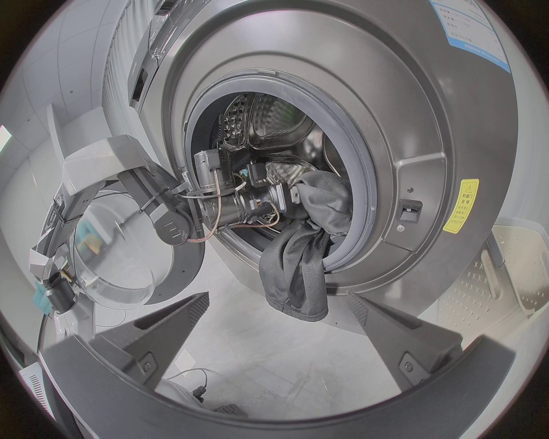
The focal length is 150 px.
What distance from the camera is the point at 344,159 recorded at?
116 mm

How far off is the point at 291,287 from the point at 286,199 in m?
0.153

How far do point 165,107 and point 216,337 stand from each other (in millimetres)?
718

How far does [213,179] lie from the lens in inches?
7.97

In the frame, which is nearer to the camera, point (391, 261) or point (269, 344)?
point (391, 261)

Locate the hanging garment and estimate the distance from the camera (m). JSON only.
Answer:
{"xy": [297, 269], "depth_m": 0.249}

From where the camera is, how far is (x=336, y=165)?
14.85 inches

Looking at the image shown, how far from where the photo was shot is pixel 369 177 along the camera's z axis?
0.112 meters

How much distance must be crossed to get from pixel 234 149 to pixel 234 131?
0.060 meters

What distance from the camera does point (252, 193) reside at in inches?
9.33

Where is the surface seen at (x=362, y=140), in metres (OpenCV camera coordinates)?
(0.068, -0.061, 0.097)

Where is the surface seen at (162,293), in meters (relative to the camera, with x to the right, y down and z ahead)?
(-0.344, 0.228, 0.357)

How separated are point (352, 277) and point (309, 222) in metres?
0.129

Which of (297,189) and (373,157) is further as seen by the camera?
(297,189)

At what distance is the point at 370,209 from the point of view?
0.129 metres

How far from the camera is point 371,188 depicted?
116 mm

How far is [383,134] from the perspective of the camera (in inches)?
3.46

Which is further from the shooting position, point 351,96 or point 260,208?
point 260,208

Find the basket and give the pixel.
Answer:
[515,269]
